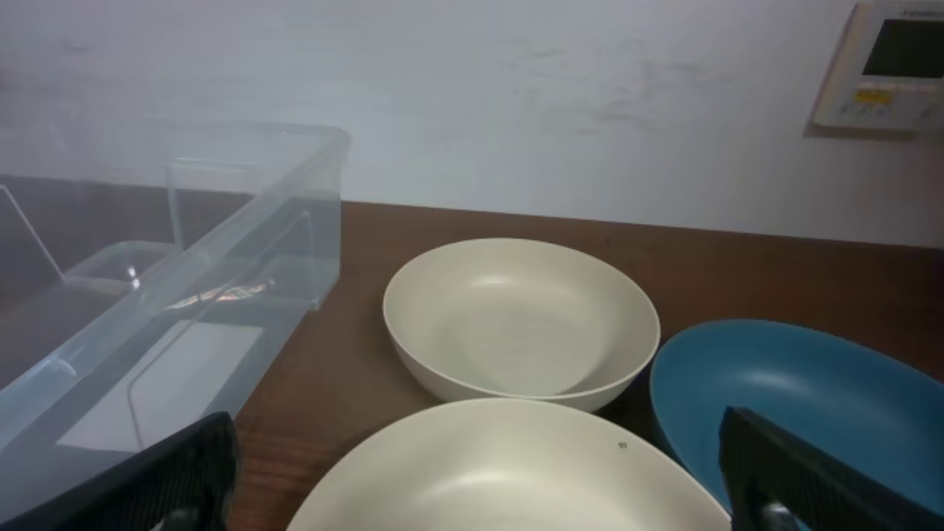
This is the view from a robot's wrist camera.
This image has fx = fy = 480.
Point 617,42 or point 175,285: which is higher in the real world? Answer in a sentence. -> It's point 617,42.
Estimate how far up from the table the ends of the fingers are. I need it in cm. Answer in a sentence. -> The tips are 17.0 cm up.
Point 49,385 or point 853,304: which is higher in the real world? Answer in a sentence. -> Point 49,385 is higher.
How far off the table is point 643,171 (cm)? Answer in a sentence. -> It's 6.9 cm up.
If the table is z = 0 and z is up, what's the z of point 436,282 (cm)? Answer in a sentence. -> It's 2.6 cm up.
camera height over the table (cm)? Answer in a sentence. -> It's 24.7 cm up.
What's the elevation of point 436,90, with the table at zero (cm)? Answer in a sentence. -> It's 14.6 cm up.
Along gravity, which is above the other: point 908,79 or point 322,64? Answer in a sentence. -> Point 908,79 is higher.
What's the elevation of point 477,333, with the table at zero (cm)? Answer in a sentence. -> It's 0.0 cm up.
